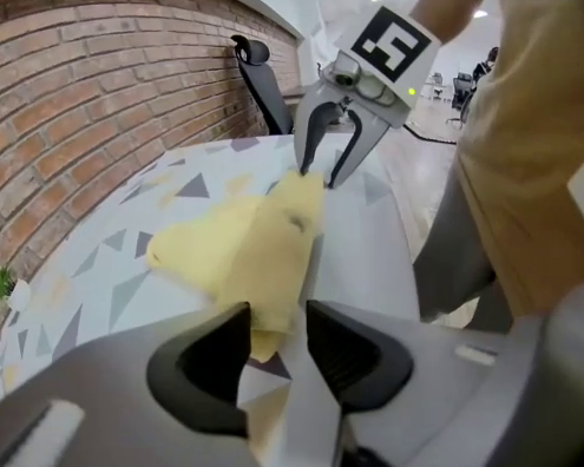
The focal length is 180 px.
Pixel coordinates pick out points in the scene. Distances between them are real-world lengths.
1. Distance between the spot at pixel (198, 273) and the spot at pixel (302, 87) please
about 205.2 cm
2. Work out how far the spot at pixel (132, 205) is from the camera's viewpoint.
about 26.4 cm
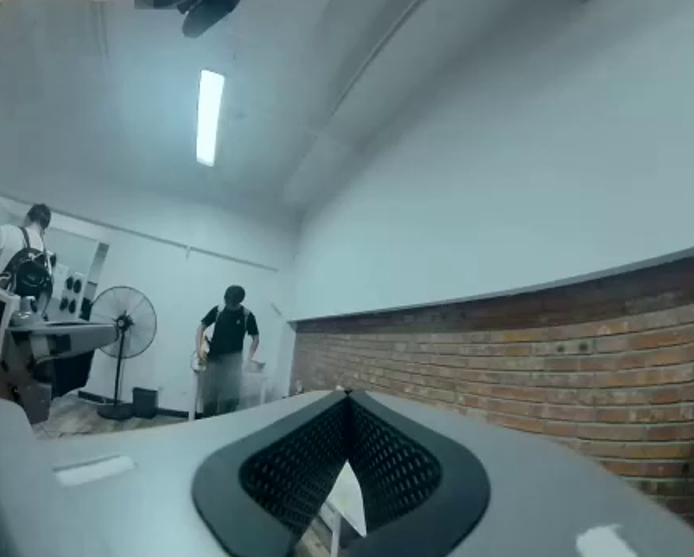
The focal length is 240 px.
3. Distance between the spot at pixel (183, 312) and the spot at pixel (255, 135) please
about 221.9 cm
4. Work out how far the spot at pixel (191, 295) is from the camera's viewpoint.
about 265.5 cm
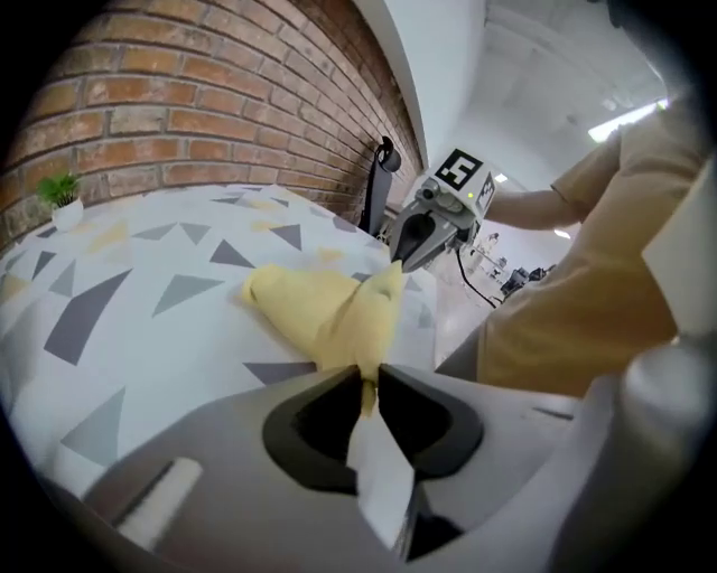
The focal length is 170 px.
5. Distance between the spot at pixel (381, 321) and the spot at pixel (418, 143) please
about 186.4 cm
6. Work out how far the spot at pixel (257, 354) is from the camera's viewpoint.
about 11.8 cm
